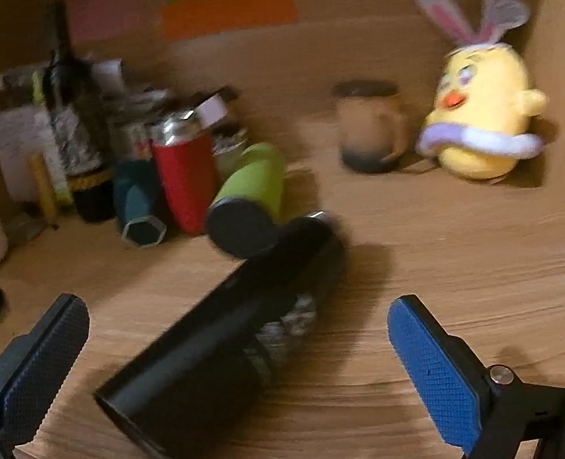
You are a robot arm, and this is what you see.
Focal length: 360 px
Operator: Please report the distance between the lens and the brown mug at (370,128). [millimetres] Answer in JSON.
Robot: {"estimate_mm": 421}
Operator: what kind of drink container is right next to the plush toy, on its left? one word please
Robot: mug
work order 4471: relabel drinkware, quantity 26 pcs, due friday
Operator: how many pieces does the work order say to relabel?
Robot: the work order says to relabel 26 pcs.
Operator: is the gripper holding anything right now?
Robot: no, it looks empty
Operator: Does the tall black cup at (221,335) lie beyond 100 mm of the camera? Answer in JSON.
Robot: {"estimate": true}
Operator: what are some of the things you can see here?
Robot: tumblers, a mug, a plush toy, a dark bottle
